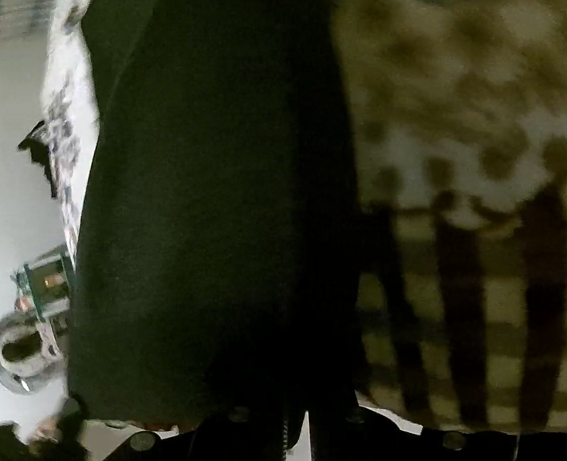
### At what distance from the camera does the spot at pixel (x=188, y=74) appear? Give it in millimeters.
Approx. 91 mm.

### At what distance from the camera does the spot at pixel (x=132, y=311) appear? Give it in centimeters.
Approx. 9.7 cm.

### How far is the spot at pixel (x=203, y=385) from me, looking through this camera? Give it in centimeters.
Approx. 9.9 cm.

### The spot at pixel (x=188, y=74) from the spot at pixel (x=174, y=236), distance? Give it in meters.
Approx. 0.053 m.

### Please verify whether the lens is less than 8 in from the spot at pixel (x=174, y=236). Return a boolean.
True

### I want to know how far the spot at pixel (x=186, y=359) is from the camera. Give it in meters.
Approx. 0.100 m.

